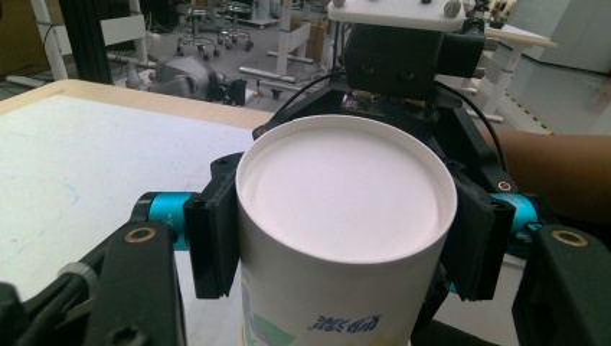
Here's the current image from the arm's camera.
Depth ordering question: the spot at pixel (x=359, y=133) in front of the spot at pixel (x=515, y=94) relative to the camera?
yes
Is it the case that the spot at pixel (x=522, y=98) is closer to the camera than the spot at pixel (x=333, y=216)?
no
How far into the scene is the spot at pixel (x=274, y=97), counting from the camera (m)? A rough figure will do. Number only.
2.3
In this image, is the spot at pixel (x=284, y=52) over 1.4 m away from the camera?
yes
